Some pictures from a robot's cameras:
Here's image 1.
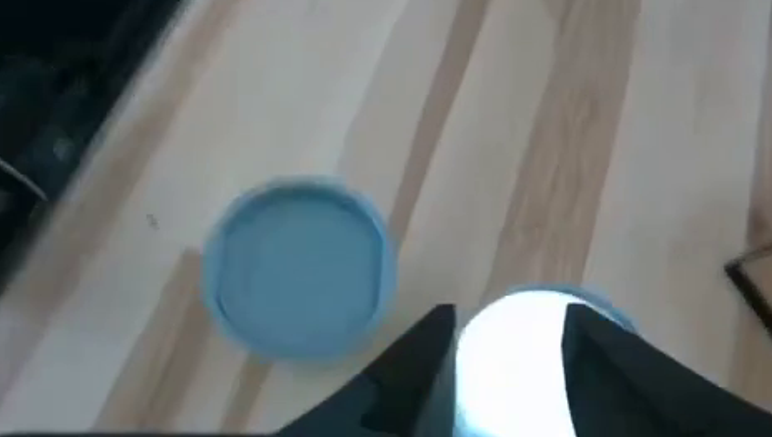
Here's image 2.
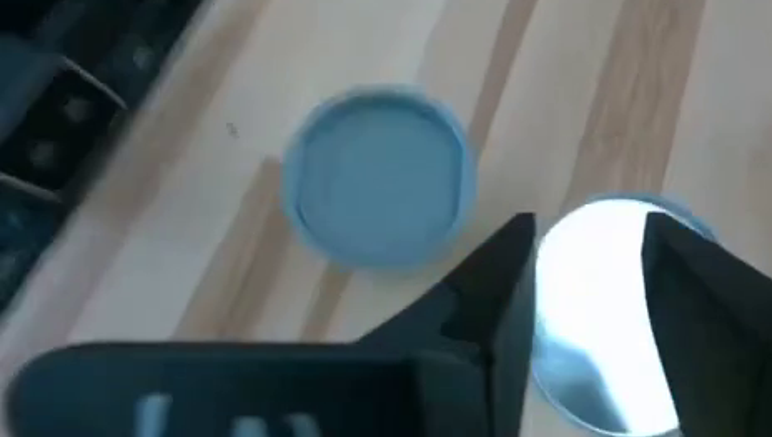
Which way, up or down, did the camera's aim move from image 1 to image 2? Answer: Down
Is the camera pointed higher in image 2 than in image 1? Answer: No
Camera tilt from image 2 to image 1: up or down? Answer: Up
